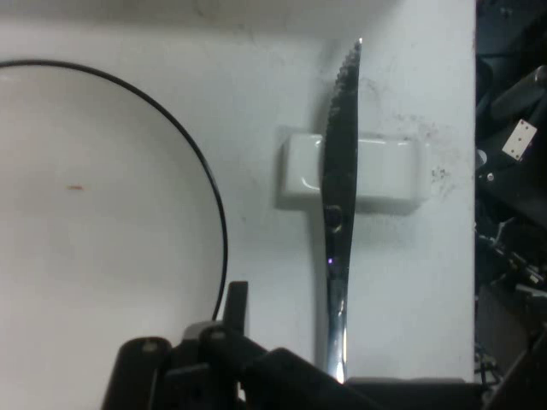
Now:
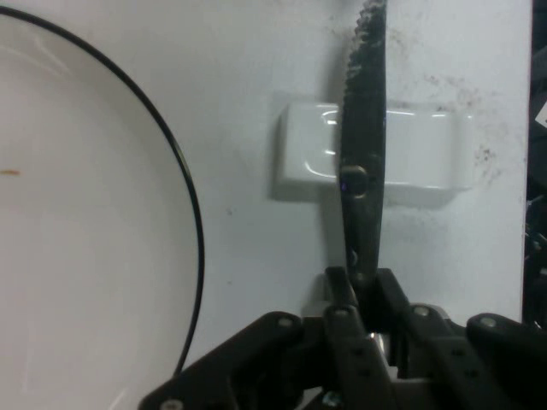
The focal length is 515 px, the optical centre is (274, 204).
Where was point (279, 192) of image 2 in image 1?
[281, 203]
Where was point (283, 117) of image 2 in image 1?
[285, 145]
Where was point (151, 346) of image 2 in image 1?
[183, 323]
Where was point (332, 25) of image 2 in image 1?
[322, 76]
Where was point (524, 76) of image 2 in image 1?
[470, 114]
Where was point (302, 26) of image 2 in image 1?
[299, 76]
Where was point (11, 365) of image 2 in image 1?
[72, 339]
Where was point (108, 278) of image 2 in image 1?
[149, 270]
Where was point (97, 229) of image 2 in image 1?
[141, 231]
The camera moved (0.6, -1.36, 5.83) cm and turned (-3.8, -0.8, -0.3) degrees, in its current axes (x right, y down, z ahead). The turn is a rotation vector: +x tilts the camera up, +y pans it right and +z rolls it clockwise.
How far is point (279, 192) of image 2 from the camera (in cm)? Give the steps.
Match in image 1: (281, 203)
Lens distortion: small
Without the rotation = (281, 203) rotated by (3.8, 0.8, 0.3) degrees = (288, 169)
Shift in y = 169 − 192 = -23 px
Pixels from centre = 169 − 204 = -35 px
Depth = (focal length × move down − pixels from centre × move ahead) / shift = (515 × (-1.36) − (-35) × 5.83) / (-23) = (-700.4 − (-204.05)) / (-23) = -496.35 / (-23) = 21.6 cm
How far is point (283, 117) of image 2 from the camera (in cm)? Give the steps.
Match in image 1: (285, 145)
Lens distortion: small
Without the rotation = (285, 145) rotated by (3.8, 0.8, 0.3) degrees = (293, 110)
Shift in x = 293 − 283 = 10 px
Pixels from centre = 293 − 274 = 19 px
Depth = (focal length × move right − pixels from centre × move ahead) / shift = (515 × 0.6 − 19 × 5.83) / 10 = (309 − 110.77) / 10 = 198.23 / 10 = 19.8 cm
